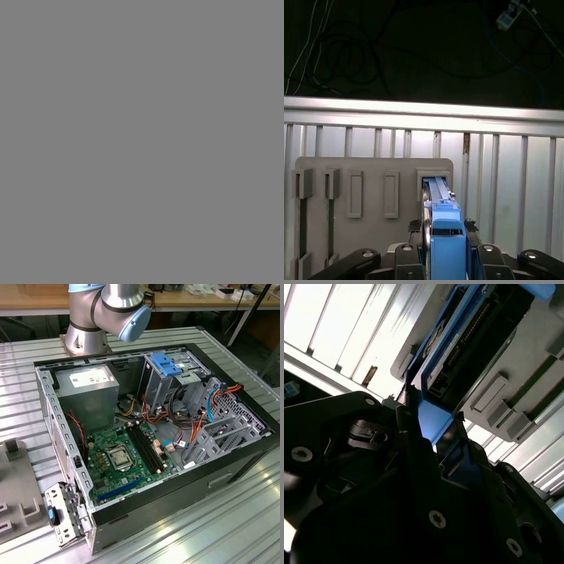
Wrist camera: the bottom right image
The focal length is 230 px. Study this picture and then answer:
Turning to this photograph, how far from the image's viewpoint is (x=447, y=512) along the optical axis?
0.226ft

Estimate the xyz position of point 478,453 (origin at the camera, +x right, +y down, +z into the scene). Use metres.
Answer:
(0.027, 0.015, 0.116)

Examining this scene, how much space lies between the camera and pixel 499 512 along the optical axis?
3.08 inches

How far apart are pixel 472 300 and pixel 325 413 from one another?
0.332 ft

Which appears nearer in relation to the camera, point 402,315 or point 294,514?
point 294,514

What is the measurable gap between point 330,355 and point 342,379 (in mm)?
34

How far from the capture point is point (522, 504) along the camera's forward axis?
0.105 metres

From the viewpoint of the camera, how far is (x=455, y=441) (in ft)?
0.420

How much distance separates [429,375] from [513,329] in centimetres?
5.3

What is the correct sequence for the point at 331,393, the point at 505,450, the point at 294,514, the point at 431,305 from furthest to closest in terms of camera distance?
the point at 505,450, the point at 331,393, the point at 431,305, the point at 294,514

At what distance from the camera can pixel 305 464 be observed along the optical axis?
0.064 meters

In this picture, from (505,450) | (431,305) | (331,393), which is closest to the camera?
(431,305)

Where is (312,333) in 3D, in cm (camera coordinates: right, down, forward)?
(-13.6, -11.1, 27.5)

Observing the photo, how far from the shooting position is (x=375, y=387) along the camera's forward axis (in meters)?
0.311

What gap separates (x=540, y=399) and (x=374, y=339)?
227mm

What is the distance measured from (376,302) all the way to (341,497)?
25.2cm

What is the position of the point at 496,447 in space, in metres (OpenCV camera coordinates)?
(0.112, 0.036, 0.361)

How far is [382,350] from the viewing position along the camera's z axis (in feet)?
0.939

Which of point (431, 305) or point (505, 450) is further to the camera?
point (505, 450)

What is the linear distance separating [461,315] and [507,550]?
118 millimetres

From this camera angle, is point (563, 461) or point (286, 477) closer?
point (286, 477)

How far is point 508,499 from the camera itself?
0.088m

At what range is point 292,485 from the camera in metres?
0.062
